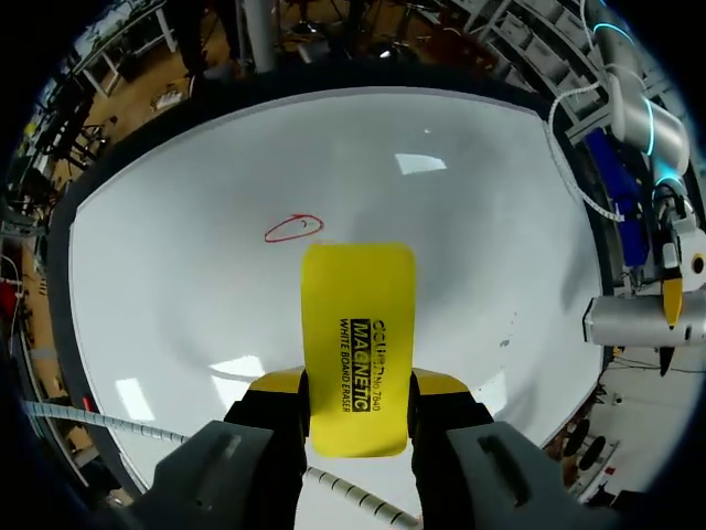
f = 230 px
Question: quick check: the eraser at [360, 341] or the spot at [235, 110] closer to cam?
Answer: eraser at [360, 341]

Question: Would the spot at [316, 104] be more than 100 mm from the camera in this shot?
Answer: Yep

Question: Looking at this photo, what's the depth of the spot at [385, 445] (mm)?
Answer: 83

